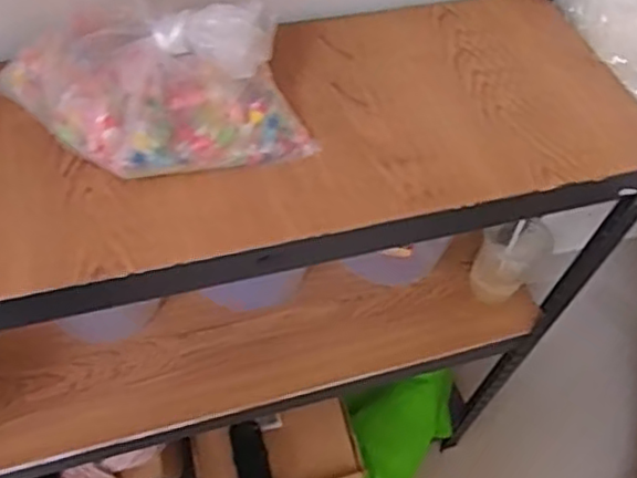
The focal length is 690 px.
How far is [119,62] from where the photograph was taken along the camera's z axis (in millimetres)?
604

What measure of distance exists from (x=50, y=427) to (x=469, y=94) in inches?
25.24

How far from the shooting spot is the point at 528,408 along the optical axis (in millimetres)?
1634

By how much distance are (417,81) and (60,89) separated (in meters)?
0.395

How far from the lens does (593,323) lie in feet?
5.197

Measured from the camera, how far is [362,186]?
2.193 feet

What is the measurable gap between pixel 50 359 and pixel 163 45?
0.494 m

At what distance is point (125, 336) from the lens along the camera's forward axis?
93.3 centimetres

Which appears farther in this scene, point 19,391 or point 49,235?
point 19,391

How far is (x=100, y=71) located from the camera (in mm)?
603

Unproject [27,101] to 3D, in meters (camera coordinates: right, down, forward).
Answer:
(-0.288, -0.136, 0.646)

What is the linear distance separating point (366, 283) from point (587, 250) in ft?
0.995

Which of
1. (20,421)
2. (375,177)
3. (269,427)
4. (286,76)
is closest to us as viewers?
(375,177)

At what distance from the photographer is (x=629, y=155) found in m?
0.740

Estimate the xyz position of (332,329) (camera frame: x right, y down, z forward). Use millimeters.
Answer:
(16, 126, 1011)

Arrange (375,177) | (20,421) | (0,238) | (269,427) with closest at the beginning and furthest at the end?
(0,238), (375,177), (20,421), (269,427)

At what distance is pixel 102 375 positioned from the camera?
3.000ft

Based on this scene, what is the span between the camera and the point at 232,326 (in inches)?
38.33

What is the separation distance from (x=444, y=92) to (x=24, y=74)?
1.470ft

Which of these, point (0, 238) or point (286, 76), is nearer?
point (0, 238)

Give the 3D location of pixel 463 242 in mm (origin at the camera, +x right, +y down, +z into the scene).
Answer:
(217, 2, 1080)

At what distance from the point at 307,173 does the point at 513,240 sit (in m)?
0.464

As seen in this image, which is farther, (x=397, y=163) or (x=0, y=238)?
(x=397, y=163)
